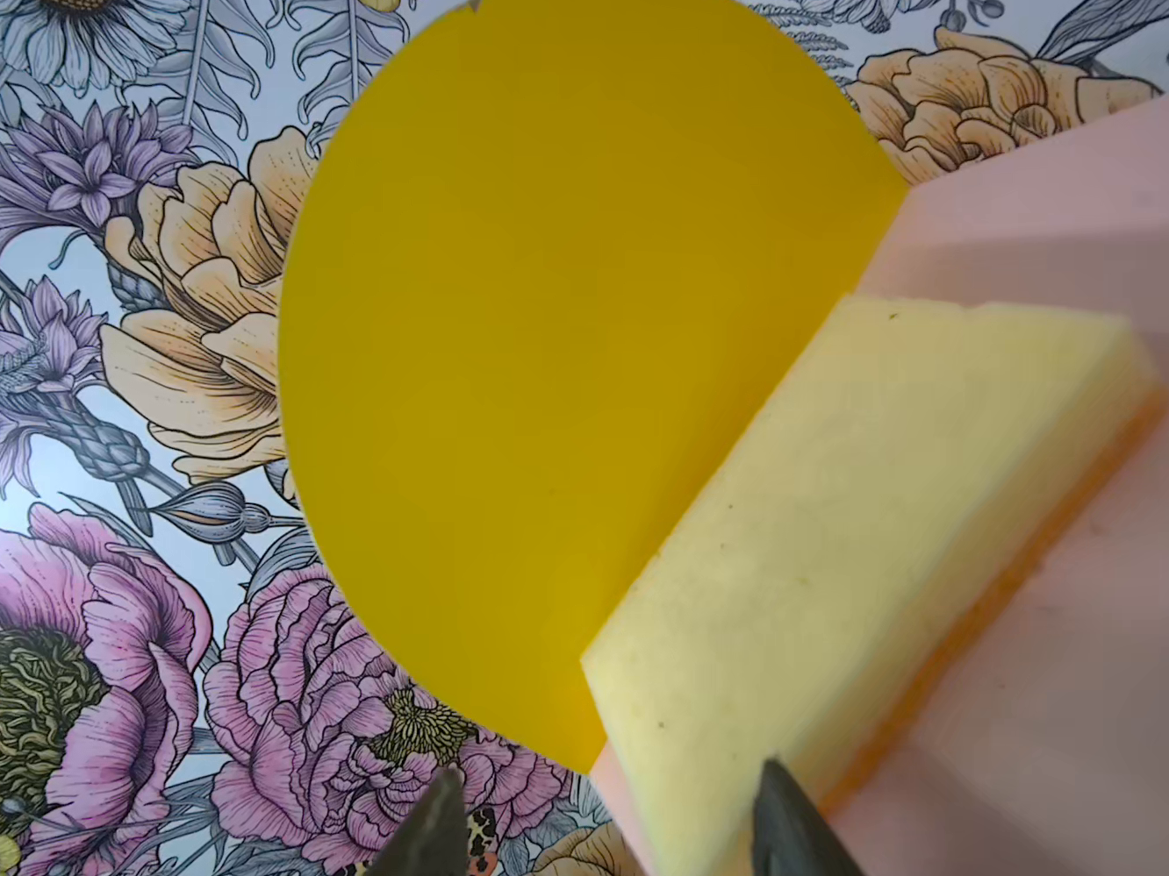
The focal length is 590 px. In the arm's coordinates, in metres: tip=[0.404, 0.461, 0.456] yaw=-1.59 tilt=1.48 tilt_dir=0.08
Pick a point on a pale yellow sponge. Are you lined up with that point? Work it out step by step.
Pale yellow sponge: at (944, 424)
Spot straight below the gripper: (691, 844)
Error right in the picture ~ 0.071 m
Error up in the picture ~ 0.039 m
Picture right, in the arm's axes = (cos(yaw), sin(yaw)) = (cos(-1.59), sin(-1.59)) = (-0.019, -1.000)
Picture up, in the arm's axes = (-sin(yaw), cos(yaw)) = (1.000, -0.019)
Move = error right * picture right + error up * picture up = 0.071 * (-0.019, -1.000) + 0.039 * (1.000, -0.019) = (0.038, -0.072) m
Goal = tip + move = (0.404, 0.461) + (0.038, -0.072) = (0.442, 0.389) m
Length of the move = sqrt(0.038**2 + (-0.072)**2) = 0.081 m
Lined up (within 0.02 m)? 0.081 >= 0.02, so no
